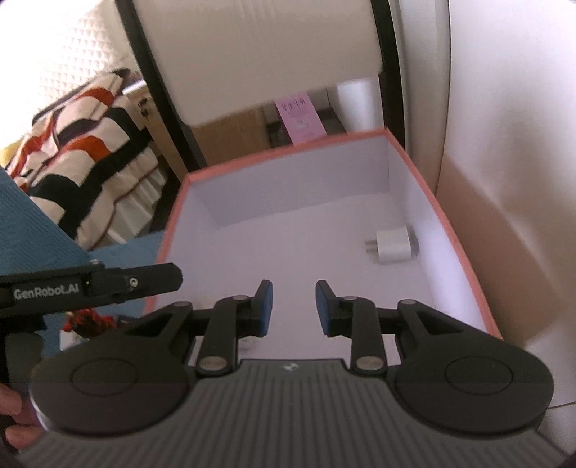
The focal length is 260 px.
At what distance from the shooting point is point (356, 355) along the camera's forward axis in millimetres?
60

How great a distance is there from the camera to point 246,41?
0.28 meters

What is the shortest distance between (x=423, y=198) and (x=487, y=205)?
0.08 meters

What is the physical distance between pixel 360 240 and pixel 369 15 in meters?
0.32

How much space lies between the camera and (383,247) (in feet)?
1.04

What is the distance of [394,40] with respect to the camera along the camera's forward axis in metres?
0.28

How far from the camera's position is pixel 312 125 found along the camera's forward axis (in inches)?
44.33

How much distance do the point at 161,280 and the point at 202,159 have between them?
0.29 m

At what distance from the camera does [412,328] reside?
6.9 centimetres

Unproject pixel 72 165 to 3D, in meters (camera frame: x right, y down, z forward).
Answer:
(-0.648, -0.172, 0.556)

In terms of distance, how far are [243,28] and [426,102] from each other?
0.26 m

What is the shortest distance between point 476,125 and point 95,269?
1.106 ft

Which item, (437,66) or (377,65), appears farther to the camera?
(377,65)

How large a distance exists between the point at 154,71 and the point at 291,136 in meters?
0.89

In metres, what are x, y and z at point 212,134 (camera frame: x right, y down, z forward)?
(-0.306, -0.339, 0.925)

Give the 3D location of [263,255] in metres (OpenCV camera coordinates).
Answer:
(-0.046, 0.046, 0.387)

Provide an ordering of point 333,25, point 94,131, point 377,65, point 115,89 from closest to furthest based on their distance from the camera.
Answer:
point 333,25 → point 377,65 → point 94,131 → point 115,89

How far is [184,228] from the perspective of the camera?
1.091 ft

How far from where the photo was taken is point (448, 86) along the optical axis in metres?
0.24

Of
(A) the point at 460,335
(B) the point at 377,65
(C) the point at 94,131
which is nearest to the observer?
(A) the point at 460,335

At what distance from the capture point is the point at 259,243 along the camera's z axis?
1.324 ft

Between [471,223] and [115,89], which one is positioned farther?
[115,89]

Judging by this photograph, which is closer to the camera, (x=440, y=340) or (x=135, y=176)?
(x=440, y=340)
